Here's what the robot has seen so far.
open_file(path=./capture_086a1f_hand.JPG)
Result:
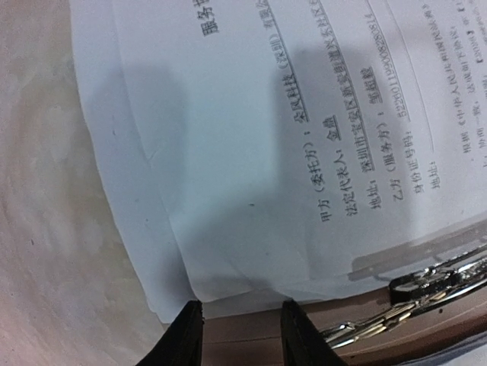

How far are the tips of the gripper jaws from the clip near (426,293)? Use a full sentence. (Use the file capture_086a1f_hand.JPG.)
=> The gap between the jaw tips and the clip near (426,293) is about 7.8 centimetres.
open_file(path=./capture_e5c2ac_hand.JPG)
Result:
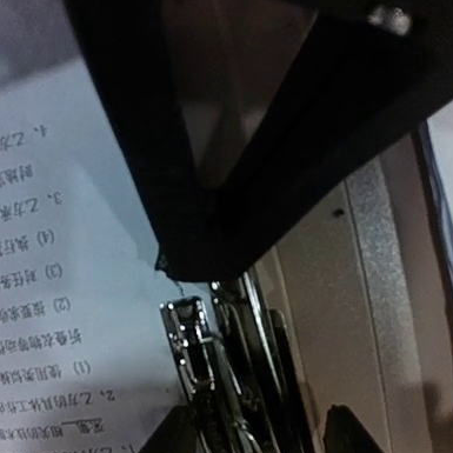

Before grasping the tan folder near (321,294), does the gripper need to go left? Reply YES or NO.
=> NO
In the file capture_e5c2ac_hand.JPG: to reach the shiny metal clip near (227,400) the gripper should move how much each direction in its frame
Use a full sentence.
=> Relative to the gripper's fingertips, the shiny metal clip near (227,400) is positioned 0.9 centimetres to the left, 0.3 centimetres up and 0.5 centimetres forward.
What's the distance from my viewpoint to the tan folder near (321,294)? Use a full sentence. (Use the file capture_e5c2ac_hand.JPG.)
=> The z-distance from the camera to the tan folder near (321,294) is 9.9 centimetres.
